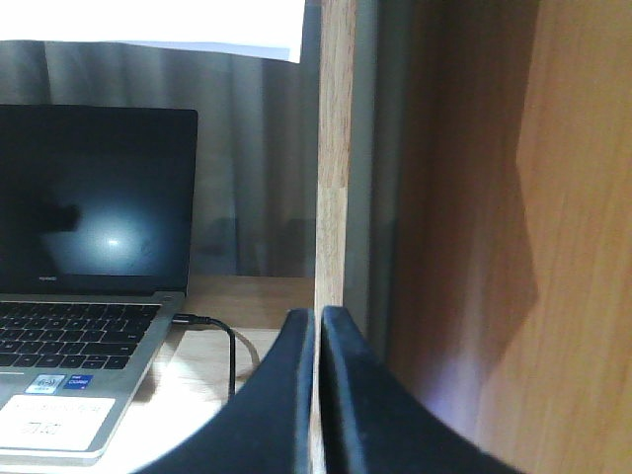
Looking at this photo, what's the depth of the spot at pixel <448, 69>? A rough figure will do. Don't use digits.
Forty-seven centimetres
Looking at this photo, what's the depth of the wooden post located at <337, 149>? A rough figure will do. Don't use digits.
Twenty-seven centimetres
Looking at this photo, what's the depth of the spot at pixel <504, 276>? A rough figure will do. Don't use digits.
Thirty-seven centimetres
